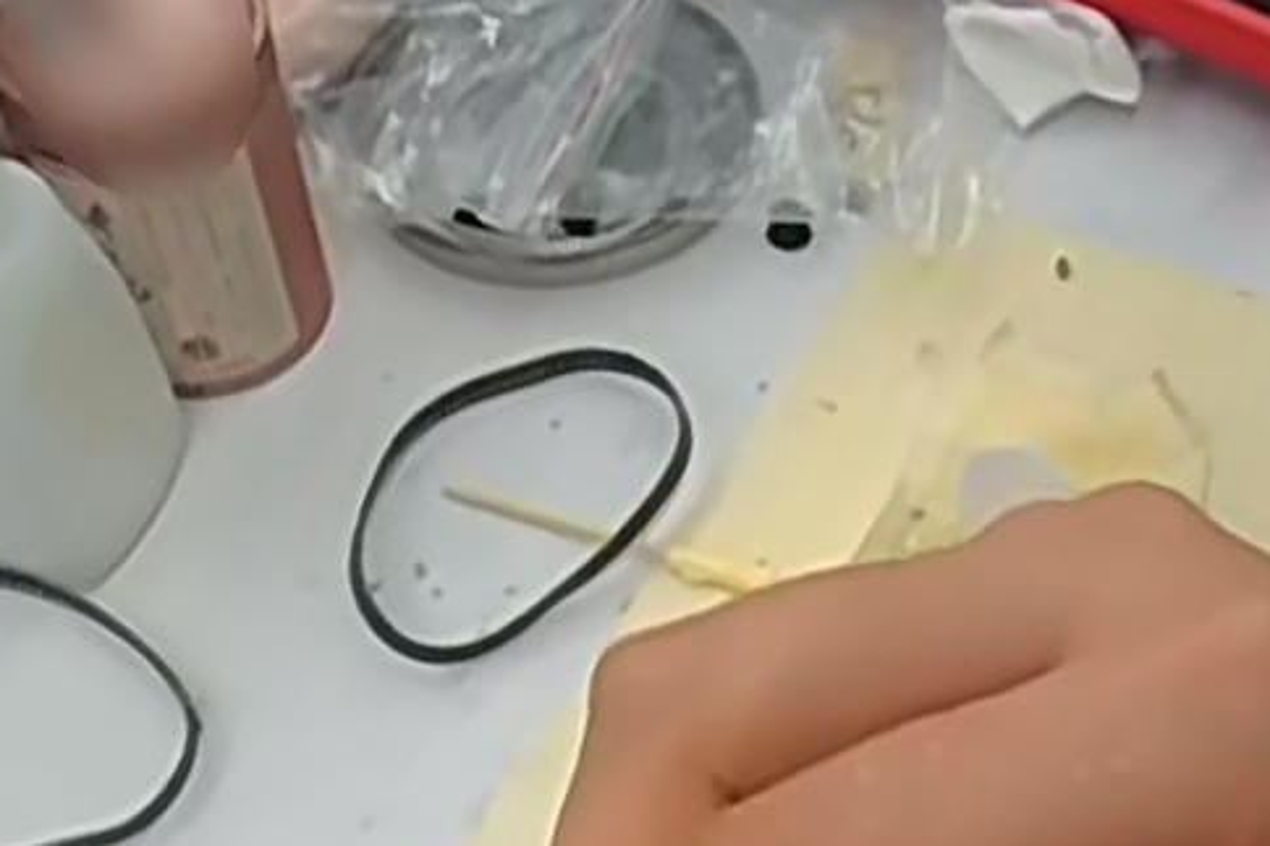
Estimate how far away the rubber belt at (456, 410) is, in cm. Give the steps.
Edge pixels: (356, 610), (666, 374)
Real size ≈ 6.7 cm
Size in the image = √((666 − 356)² + (610 − 374)²) = 390 px
Focal length ≈ 1950 px
Distance from the camera = focal length × real size / size in the image = 1950 × 6.7 / 390 = 33.5 cm
